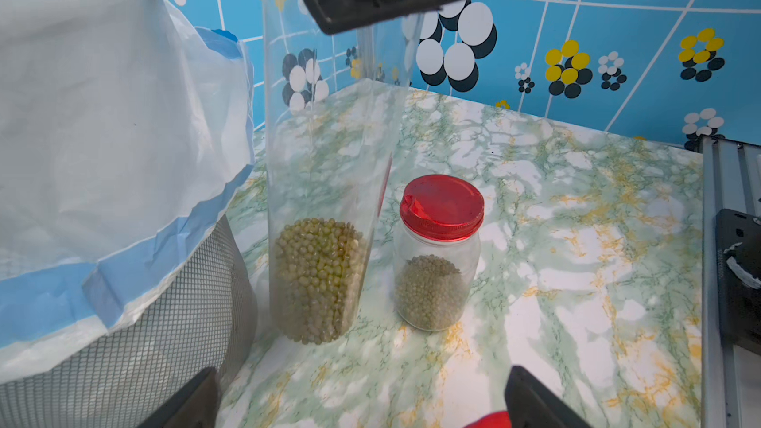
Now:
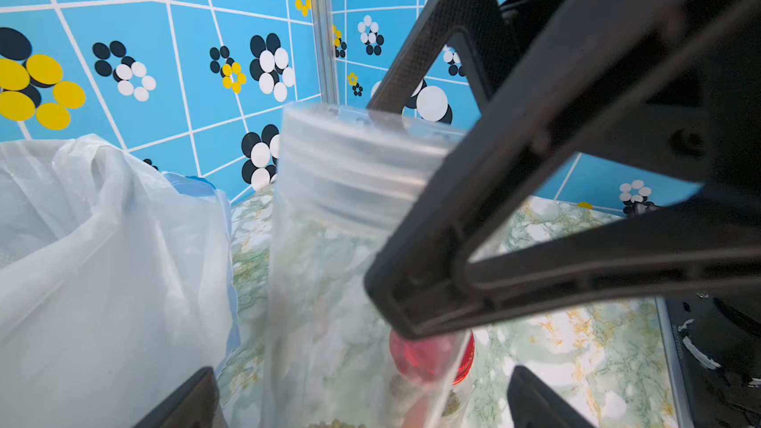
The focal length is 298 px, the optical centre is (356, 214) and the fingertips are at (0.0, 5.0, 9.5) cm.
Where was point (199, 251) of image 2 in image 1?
[223, 106]
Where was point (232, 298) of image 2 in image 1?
[250, 149]
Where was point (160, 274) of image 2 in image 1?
[184, 100]
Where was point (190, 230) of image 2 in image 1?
[216, 87]
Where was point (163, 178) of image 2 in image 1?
[191, 25]
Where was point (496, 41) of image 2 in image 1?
out of view
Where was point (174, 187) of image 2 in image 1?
[201, 38]
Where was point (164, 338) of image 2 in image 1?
[188, 150]
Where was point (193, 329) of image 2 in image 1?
[216, 161]
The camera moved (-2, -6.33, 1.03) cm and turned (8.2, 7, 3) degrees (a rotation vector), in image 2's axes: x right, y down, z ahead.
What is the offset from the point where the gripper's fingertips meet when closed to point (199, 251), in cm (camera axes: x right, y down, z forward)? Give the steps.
Same point in image 1: (223, 106)
Lens distortion: small, but non-square pixels can throw off triangulation
Depth ~ 20.6 cm
Right of the camera ~ -10.9 cm
Down from the camera ~ 2.4 cm
Offset = (right, down, depth) - fingertips = (-10.9, 2.4, 20.6) - (0.0, 5.0, 9.5) = (-10.9, -2.6, 11.1) cm
Between the fingers? no
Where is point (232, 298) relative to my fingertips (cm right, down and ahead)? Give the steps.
Same point in image 1: (250, 149)
Lens distortion: small, but non-square pixels can throw off triangulation
Depth ~ 20.0 cm
Right of the camera ~ -8.3 cm
Down from the camera ~ 5.3 cm
Offset = (right, down, depth) - fingertips = (-8.3, 5.3, 20.0) - (0.0, 5.0, 9.5) = (-8.3, 0.3, 10.5) cm
Between the fingers? no
